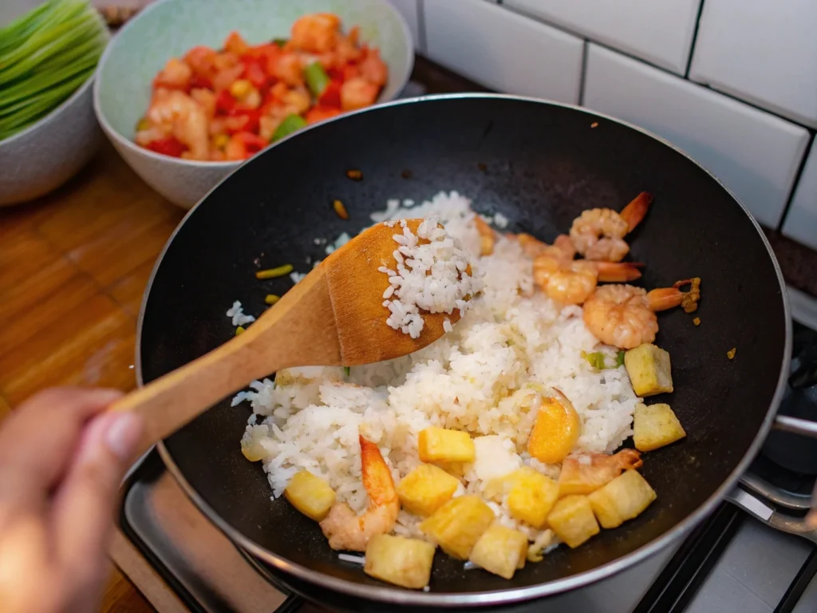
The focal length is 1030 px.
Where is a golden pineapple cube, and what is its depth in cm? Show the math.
Pixel: (400, 560)
Edge pixels: (366, 552), (431, 567)
Size in the image = √((431 - 366)² + (567 - 552)²) = 67 px
Actual size ≈ 2.7 cm
Depth = focal length × actual size / size in the image = 1030 × 2.7 / 67 = 41.5 cm
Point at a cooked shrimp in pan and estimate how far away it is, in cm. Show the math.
Pixel: (635, 311)
Edge pixels: (586, 325), (700, 293)
Size in the image = √((700 - 586)² + (325 - 293)²) = 118 px
Actual size ≈ 5.7 cm
Depth = focal length × actual size / size in the image = 1030 × 5.7 / 118 = 49.8 cm
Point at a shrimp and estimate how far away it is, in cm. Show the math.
Pixel: (376, 511)
Edge pixels: (345, 549), (382, 456)
Size in the image = √((382 - 345)² + (549 - 456)²) = 100 px
Actual size ≈ 4.3 cm
Depth = focal length × actual size / size in the image = 1030 × 4.3 / 100 = 44.3 cm
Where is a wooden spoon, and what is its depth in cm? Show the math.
Pixel: (294, 337)
Edge pixels: (115, 410), (421, 222)
Size in the image = √((421 - 115)² + (410 - 222)²) = 359 px
Actual size ≈ 16.0 cm
Depth = focal length × actual size / size in the image = 1030 × 16.0 / 359 = 45.9 cm
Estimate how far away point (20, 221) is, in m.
0.625
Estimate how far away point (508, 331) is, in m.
0.504
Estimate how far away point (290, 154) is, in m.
0.540
